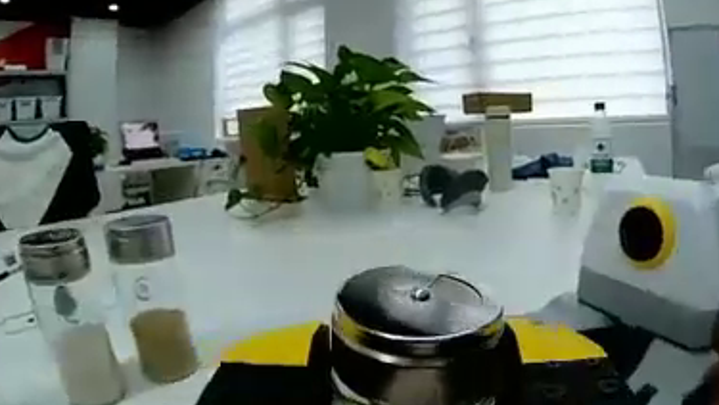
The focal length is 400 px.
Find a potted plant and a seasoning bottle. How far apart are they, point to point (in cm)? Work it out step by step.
Potted plant: at (351, 112), depth ≈ 83.9 cm
Seasoning bottle: at (139, 242), depth ≈ 22.3 cm
Difference in the image plane ≈ 14.9 cm
Depth difference = 83.9 − 22.3 = 61.6 cm
Total distance = √(difference in the image plane² + depth difference²) = √(14.9² + 61.6²) = 63.4 cm
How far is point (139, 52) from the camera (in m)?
4.231
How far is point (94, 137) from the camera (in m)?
2.278
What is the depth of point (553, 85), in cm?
223.3
